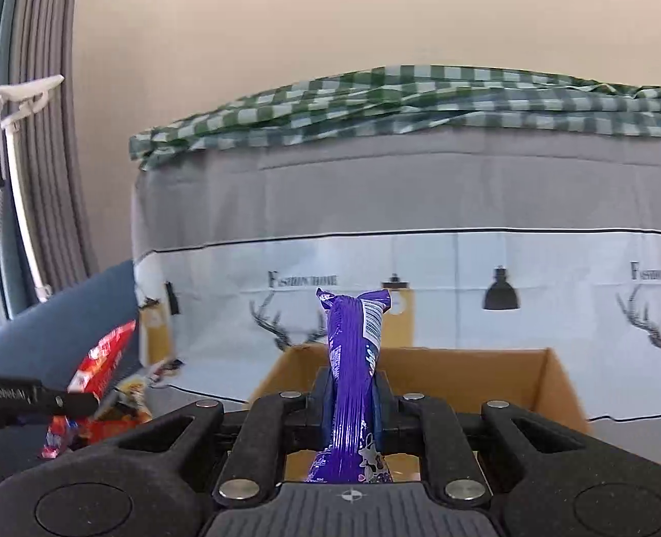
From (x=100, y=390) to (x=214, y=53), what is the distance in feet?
2.692

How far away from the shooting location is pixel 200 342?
0.663 m

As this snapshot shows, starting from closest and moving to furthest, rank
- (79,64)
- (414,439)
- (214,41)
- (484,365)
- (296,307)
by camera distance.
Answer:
(414,439) < (484,365) < (296,307) < (214,41) < (79,64)

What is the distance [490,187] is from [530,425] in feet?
1.812

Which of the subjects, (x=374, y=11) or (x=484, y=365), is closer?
(x=484, y=365)

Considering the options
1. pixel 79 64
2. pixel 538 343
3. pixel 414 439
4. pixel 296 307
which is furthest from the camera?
pixel 79 64

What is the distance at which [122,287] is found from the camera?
0.607 m

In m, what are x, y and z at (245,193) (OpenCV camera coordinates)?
(-0.151, -0.134, 0.661)

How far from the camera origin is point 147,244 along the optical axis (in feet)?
2.106

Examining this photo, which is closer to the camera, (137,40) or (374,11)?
(374,11)

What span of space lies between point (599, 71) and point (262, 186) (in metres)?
0.752

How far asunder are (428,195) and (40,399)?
562 millimetres

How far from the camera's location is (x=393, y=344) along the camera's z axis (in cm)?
57.7

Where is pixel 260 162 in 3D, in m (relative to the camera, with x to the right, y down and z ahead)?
(-0.124, -0.188, 0.653)

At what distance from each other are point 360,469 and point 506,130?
0.607 metres

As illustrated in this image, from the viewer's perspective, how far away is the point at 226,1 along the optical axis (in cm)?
74.5

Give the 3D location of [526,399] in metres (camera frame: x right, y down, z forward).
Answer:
(0.209, 0.140, 0.356)

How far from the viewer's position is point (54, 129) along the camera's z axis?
823 mm

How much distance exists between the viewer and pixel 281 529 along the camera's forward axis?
0.046m

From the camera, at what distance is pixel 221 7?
29.57 inches

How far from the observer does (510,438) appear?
0.068 meters

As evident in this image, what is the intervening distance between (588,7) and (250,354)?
39.85 inches
